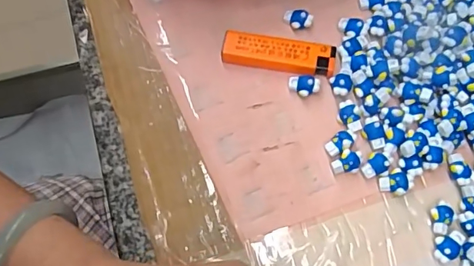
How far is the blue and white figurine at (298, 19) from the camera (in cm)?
34.1
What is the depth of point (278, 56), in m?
0.327
